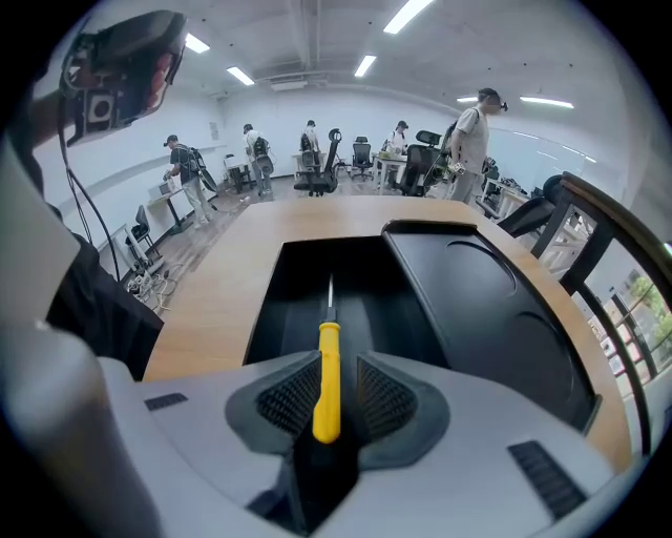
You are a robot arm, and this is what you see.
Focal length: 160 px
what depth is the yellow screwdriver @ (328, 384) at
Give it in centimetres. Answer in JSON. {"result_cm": 10.7}
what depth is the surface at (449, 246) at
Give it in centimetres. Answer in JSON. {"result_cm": 15.1}
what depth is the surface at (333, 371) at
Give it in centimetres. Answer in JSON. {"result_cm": 11.2}
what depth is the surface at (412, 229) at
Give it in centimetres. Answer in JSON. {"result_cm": 16.7}
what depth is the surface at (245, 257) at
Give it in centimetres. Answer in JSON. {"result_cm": 25.7}
